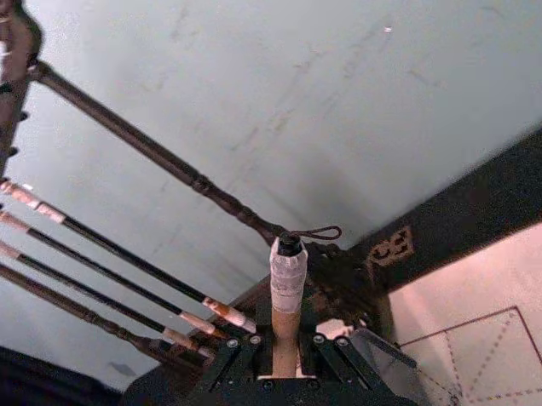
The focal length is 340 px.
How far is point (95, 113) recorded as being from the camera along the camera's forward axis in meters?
0.21

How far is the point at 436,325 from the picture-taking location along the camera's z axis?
25.5cm

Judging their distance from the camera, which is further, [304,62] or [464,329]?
[304,62]

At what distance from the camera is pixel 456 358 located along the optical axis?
230 millimetres

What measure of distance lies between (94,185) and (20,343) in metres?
0.65

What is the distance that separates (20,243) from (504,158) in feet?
2.15

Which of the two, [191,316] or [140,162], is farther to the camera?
[140,162]

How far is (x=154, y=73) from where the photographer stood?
0.31m

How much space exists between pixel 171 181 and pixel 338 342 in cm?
30.3

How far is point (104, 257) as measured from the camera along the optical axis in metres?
0.51

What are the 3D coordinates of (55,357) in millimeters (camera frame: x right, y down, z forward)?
(-533, 382, 820)

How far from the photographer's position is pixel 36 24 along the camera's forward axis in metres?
0.19

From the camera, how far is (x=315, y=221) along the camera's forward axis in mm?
400

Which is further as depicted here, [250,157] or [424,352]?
[250,157]

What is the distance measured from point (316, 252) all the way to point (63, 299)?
28.5 centimetres

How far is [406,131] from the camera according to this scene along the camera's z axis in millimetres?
311

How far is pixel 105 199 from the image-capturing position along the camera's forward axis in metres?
0.43

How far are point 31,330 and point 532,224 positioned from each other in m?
0.92

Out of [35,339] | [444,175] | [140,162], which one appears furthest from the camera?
[35,339]

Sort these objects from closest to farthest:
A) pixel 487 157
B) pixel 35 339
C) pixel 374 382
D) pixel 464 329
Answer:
pixel 374 382
pixel 464 329
pixel 487 157
pixel 35 339

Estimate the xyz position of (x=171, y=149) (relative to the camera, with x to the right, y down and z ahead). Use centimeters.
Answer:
(-10.8, -5.8, 36.2)

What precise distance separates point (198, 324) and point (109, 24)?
0.940ft

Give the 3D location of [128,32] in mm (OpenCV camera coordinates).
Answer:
(-124, -148, 288)
